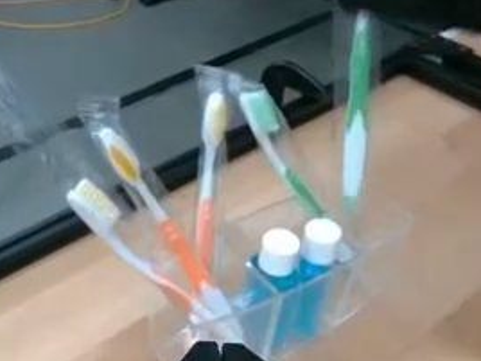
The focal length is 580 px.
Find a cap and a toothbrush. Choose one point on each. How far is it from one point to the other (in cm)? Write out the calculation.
Cap: pixel (277, 257), depth: about 35.6 cm
Toothbrush: pixel (257, 106), depth: about 35.0 cm
Offset in the image plane: about 9.2 cm
Depth offset = 35.6 - 35.0 = 0.6 cm
Straight-line distance = sqrt(offset in the image plane^2 + depth offset^2) = sqrt(9.2^2 + 0.6^2) = 9.2 cm
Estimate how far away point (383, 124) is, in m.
0.617
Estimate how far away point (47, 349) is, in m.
0.415
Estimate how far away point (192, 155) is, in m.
0.547
